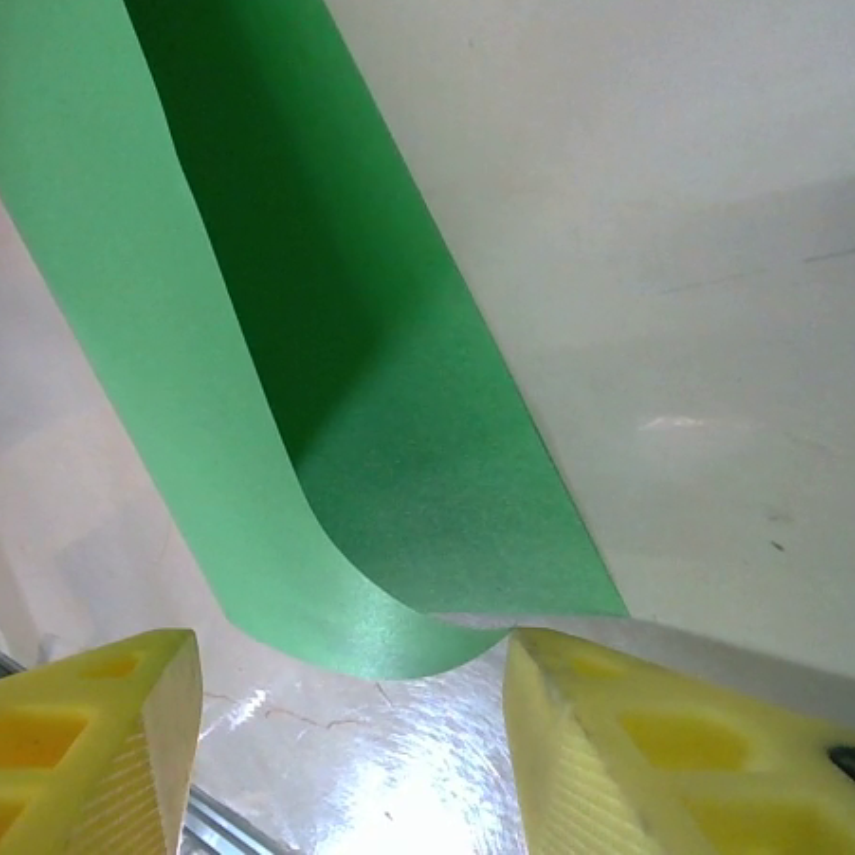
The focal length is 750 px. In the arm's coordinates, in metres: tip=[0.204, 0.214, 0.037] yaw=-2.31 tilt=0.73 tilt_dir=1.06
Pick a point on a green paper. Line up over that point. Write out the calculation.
Green paper: at (25, 29)
Spot straight below the gripper: (470, 550)
Gap right in the picture ≈ -0.095 m
Gap up in the picture ≈ 0.061 m
Picture right, in the arm's axes = (cos(yaw), sin(yaw)) = (cos(-2.31), sin(-2.31)) = (-0.674, -0.739)
Picture up, in the arm's axes = (-sin(yaw), cos(yaw)) = (0.739, -0.674)
Move = gap right * picture right + gap up * picture up = -0.095 * (-0.674, -0.739) + 0.061 * (0.739, -0.674) = (0.109, 0.029) m
Goal = tip + move = (0.204, 0.214) + (0.109, 0.029) = (0.313, 0.243) m
Length of the move = sqrt(0.109^2 + 0.029^2) = 0.113 m
Lined up already (within 0.02 m)? 0.113 >= 0.02, so no
